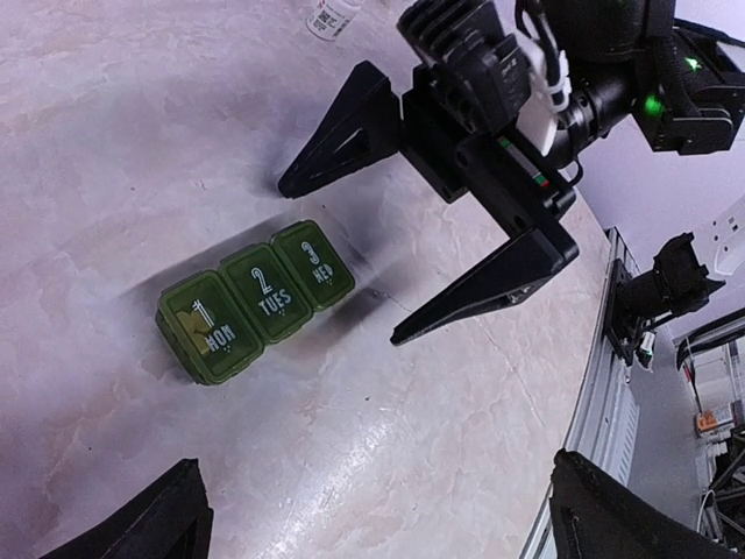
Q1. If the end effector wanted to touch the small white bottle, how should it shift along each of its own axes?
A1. Left by 35 mm / up by 156 mm / forward by 303 mm

